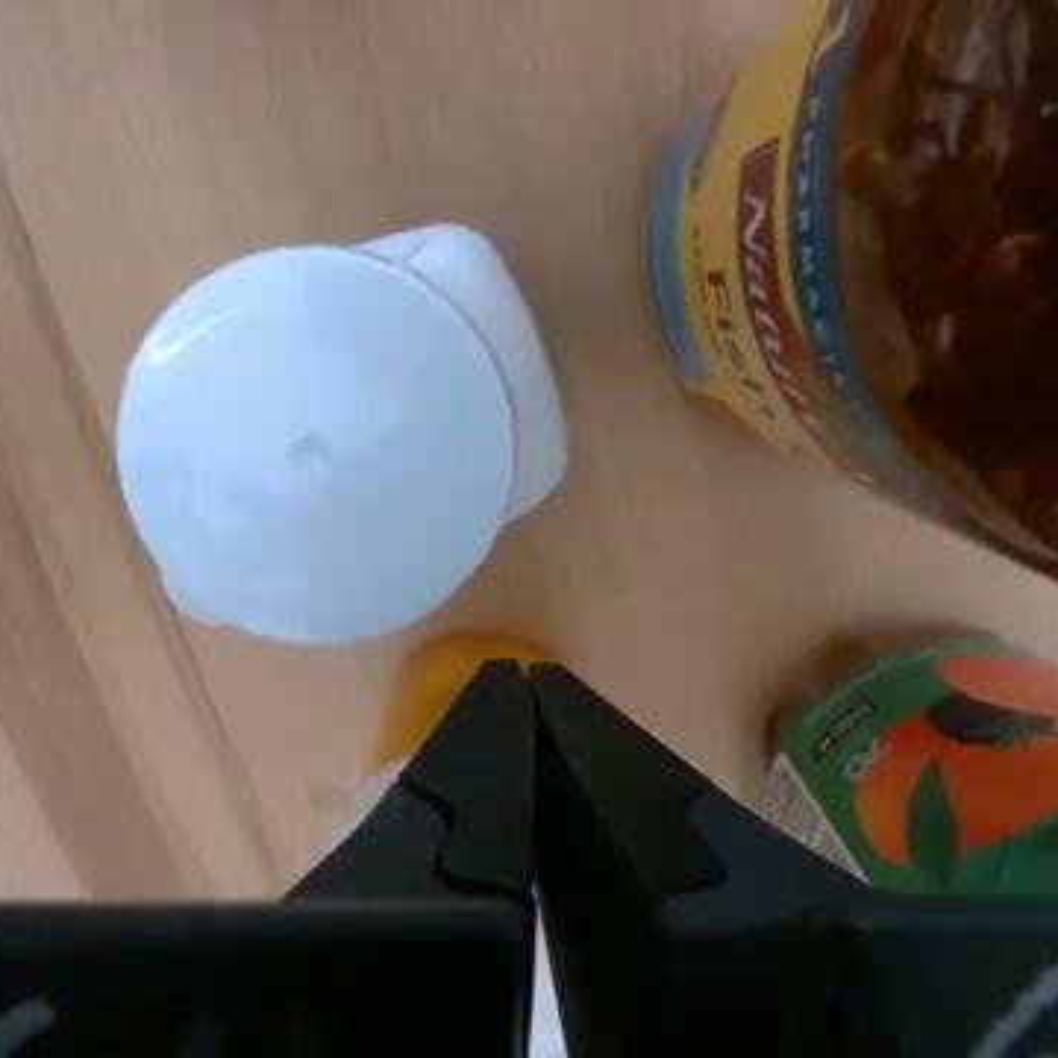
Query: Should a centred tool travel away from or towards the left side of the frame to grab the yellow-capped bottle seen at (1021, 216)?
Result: away from
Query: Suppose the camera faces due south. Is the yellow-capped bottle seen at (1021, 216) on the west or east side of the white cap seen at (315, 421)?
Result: west
